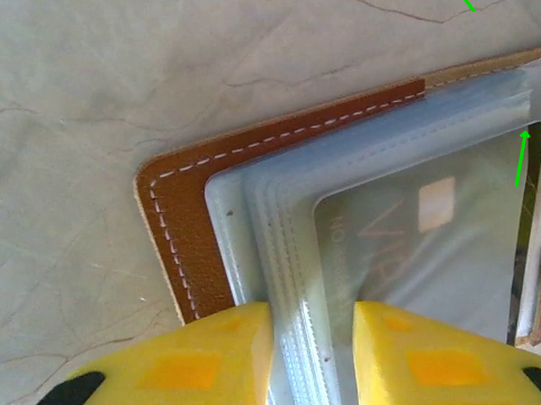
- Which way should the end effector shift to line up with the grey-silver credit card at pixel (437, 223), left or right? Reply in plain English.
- The side of the gripper that the grey-silver credit card at pixel (437, 223) is on is the right.
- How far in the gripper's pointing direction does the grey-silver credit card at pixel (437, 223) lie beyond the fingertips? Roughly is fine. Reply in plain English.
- The fingertips would draw even with the grey-silver credit card at pixel (437, 223) after a forward move of 8 millimeters.
